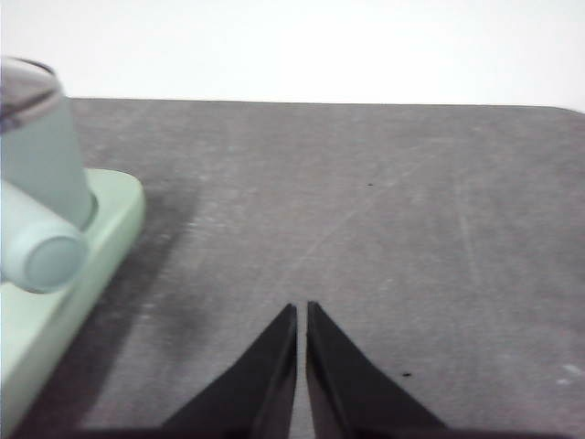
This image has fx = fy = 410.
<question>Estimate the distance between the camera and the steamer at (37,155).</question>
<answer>I'd say 22.8 centimetres.</answer>
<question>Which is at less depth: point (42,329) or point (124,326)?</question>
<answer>Point (42,329) is nearer the lens.</answer>
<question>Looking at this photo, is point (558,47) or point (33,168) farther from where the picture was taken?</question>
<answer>Looks like point (558,47).</answer>
